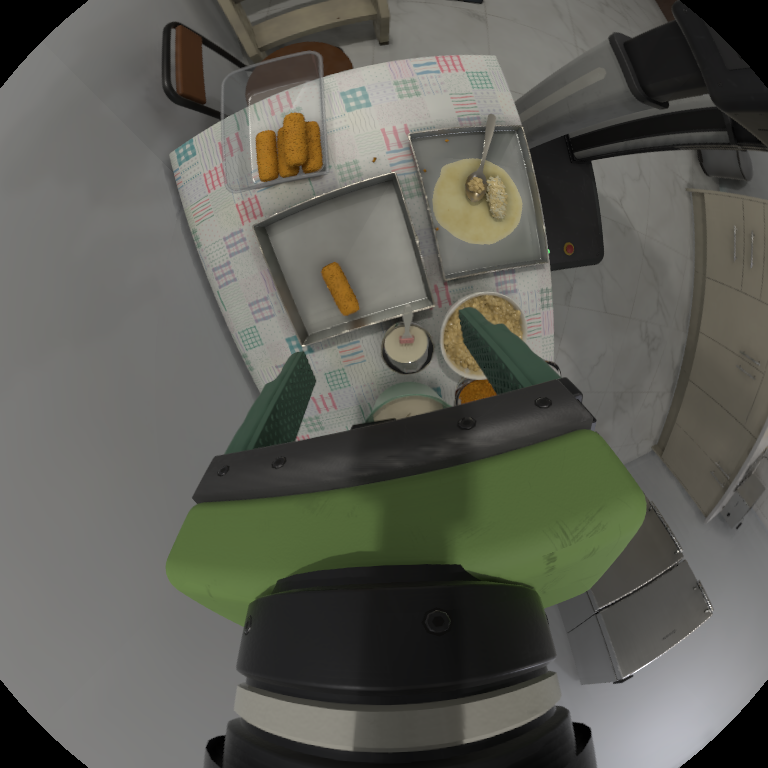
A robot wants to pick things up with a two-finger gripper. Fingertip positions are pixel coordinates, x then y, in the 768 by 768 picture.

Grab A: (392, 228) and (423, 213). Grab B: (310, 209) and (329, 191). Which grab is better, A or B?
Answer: A

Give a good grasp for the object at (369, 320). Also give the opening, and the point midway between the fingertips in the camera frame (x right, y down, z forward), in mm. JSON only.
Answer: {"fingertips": [[263, 270], [287, 260]], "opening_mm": 44, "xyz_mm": [-168, -184, 405]}

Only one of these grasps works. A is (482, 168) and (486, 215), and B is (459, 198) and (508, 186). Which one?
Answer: B

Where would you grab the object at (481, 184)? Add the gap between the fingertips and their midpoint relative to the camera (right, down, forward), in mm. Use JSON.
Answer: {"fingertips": [[461, 194], [509, 191]], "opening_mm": 81, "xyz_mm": [156, -293, 361]}

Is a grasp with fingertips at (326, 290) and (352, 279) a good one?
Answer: Yes

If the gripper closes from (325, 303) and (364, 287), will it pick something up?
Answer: Yes

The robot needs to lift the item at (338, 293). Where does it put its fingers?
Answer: [[326, 294], [356, 280]]

